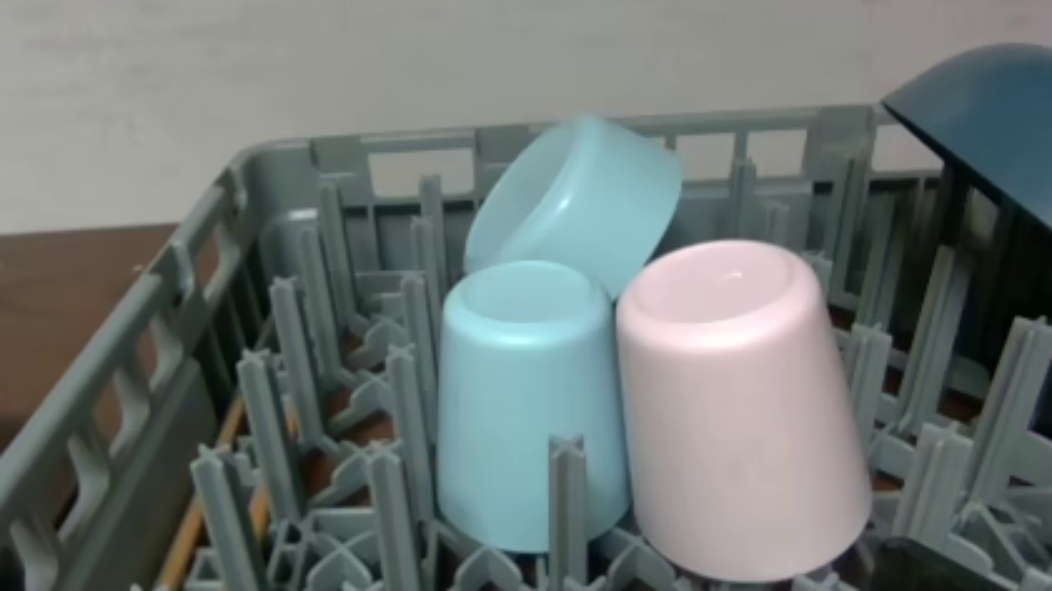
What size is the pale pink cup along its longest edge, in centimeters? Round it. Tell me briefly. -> 10 centimeters, roughly.
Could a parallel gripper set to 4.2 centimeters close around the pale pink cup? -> Nope.
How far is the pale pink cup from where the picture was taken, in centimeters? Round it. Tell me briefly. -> Depth: 22 centimeters.
